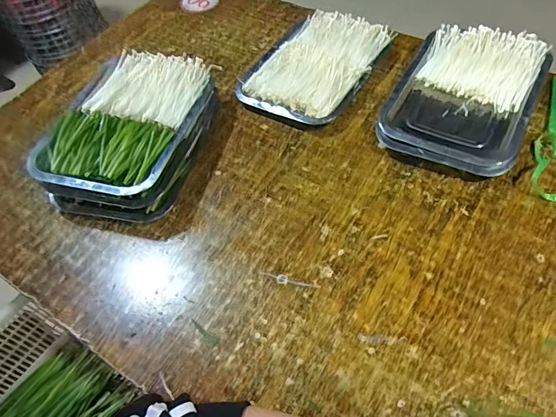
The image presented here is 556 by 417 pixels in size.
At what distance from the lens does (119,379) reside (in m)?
0.716

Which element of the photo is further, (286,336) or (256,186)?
(256,186)

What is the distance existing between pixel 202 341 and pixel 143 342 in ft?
0.230

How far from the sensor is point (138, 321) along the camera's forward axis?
49.7cm

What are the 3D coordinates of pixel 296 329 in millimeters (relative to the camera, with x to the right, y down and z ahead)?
(21, 135, 459)

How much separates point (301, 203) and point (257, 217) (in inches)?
2.40

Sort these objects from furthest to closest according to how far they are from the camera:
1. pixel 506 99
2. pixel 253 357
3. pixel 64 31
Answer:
1. pixel 64 31
2. pixel 506 99
3. pixel 253 357

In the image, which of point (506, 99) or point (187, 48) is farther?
point (187, 48)

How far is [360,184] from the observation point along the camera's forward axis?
1.847 ft

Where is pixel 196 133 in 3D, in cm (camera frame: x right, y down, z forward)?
(-12.0, -11.1, 62.9)

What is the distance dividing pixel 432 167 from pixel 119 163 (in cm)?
41.9

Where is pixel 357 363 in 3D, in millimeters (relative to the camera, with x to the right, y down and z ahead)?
(84, 163, 428)

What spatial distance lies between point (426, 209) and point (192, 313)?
0.319m

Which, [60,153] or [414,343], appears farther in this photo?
[60,153]

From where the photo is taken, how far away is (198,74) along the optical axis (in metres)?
0.652

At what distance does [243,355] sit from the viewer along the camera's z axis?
45.2cm

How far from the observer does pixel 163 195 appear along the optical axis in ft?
1.874

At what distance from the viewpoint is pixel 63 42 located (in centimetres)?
226.5

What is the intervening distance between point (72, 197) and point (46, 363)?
1.317ft

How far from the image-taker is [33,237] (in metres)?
0.609

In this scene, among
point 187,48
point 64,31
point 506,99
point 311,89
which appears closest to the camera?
point 506,99

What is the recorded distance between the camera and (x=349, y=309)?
18.25 inches

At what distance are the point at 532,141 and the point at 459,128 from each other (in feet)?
0.323
